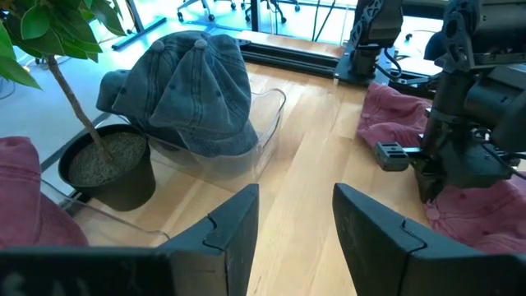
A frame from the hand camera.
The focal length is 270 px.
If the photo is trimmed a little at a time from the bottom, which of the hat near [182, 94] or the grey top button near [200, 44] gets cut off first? the hat
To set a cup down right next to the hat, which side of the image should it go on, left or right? left
